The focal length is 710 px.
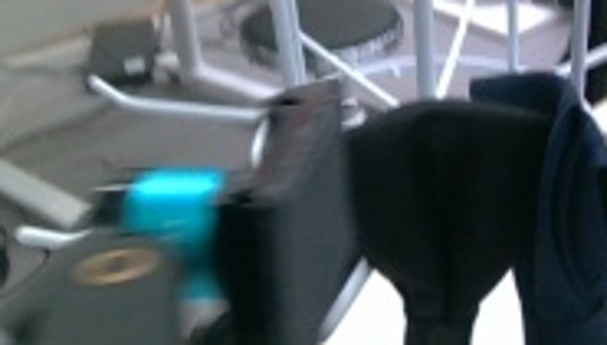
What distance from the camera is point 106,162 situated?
1.85m

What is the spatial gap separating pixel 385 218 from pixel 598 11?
55.85 inches

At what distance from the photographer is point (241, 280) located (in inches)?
3.26

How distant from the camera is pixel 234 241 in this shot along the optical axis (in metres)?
0.08

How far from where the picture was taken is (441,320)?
136mm

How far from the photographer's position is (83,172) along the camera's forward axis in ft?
5.98

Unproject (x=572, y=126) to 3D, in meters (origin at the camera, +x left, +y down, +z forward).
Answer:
(-0.045, -0.007, 0.114)

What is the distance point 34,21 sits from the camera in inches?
69.29

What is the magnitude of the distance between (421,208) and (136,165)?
1744 millimetres

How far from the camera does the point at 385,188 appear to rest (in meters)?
0.13

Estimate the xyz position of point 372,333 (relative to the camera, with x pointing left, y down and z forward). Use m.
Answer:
(-0.041, 0.092, 0.421)

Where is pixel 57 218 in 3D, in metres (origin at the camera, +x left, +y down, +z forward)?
(0.479, 0.086, 1.573)

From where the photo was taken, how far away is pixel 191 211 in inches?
3.35

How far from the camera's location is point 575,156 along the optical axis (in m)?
0.11
